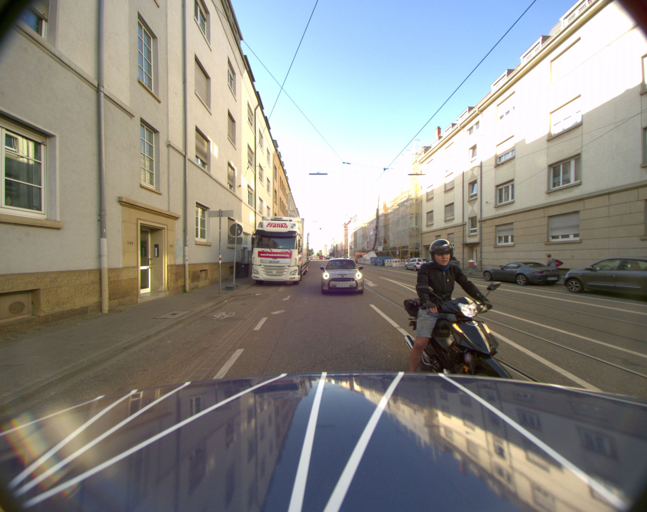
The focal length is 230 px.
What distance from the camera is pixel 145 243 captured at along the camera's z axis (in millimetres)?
7706

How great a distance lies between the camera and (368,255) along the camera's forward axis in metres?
44.8

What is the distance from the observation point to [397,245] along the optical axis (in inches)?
1399

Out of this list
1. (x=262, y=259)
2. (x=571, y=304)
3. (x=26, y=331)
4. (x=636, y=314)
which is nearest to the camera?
(x=26, y=331)

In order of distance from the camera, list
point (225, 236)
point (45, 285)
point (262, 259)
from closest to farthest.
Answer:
point (45, 285) → point (262, 259) → point (225, 236)

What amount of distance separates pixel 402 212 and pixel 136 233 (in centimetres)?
3200

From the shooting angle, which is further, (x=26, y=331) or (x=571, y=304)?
(x=571, y=304)

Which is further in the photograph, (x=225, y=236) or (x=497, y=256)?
(x=497, y=256)

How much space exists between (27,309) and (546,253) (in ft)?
72.9

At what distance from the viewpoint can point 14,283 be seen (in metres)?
3.97

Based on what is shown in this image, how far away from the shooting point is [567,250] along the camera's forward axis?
1327cm

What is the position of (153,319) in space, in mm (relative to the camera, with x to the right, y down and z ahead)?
(-4288, 1527, 5685)

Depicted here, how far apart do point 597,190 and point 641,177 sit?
5.35 ft

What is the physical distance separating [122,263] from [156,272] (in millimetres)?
1671

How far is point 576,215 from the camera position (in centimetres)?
1297

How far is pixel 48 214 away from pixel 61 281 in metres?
1.36

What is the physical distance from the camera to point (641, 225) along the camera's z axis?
33.7 feet

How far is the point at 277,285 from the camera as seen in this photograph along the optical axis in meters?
13.2

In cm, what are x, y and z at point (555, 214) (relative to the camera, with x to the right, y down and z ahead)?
(1414, -273, 1395)

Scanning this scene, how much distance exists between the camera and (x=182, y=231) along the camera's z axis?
9011 mm

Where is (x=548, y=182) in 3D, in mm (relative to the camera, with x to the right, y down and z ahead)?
(14149, -4789, 14366)

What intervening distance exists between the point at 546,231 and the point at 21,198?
22.5 m

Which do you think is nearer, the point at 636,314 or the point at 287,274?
the point at 636,314
